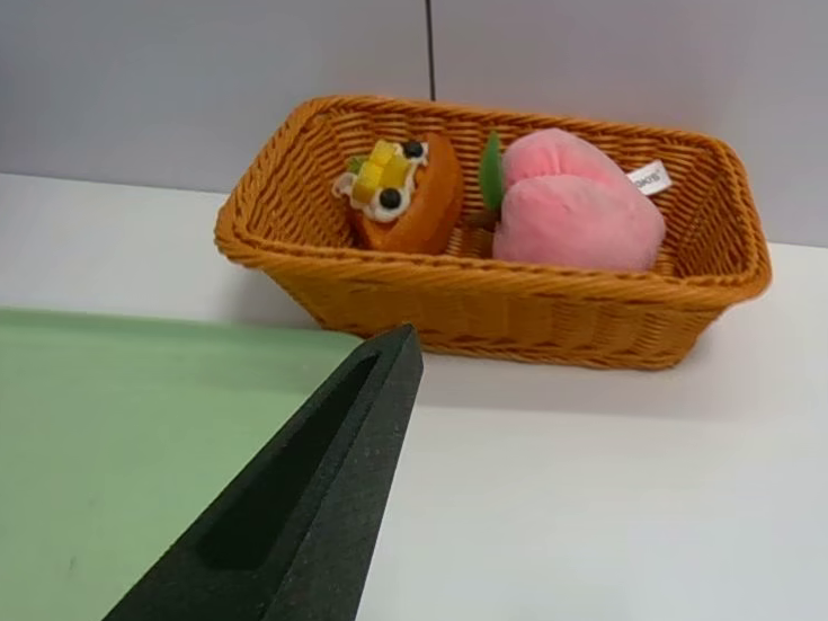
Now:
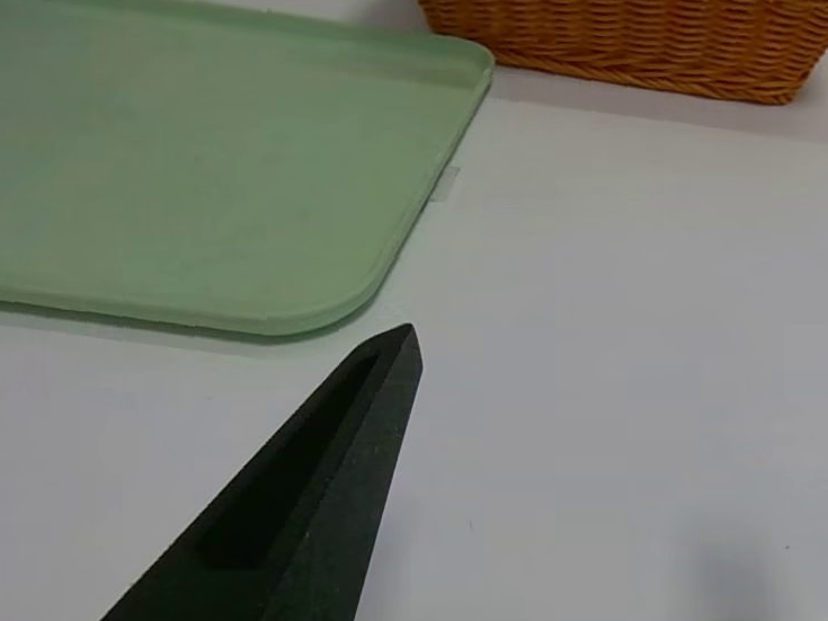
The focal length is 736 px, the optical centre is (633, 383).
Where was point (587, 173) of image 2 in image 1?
[479, 514]
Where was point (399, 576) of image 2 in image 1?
out of view
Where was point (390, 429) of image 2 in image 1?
on the gripper
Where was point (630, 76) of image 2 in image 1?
[519, 356]
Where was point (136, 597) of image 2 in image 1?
on the gripper
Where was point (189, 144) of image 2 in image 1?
[63, 548]
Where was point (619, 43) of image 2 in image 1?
[505, 334]
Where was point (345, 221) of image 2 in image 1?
out of view
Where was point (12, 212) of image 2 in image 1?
out of view
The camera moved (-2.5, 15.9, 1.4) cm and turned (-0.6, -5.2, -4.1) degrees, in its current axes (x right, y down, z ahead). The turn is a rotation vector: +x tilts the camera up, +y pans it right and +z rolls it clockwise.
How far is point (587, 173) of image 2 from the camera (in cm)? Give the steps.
Match in image 1: (479, 514)
Lens distortion: small
With the camera's turn undone = (479, 514) rotated by (0.6, 5.2, 4.1) degrees = (539, 495)
Shift in y = 495 - 173 = 322 px
Pixels from centre = 495 - 383 = 112 px
Depth = (focal length * move down - pixels from centre * move ahead) / shift = (736 * 15.9 - 112 * 1.4) / 322 = (11702.4 - 156.8) / 322 = 11545.6 / 322 = 35.9 cm
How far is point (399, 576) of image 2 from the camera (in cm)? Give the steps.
Match in image 1: out of view, so can't triangulate
Depth by eye: about 19.3 cm
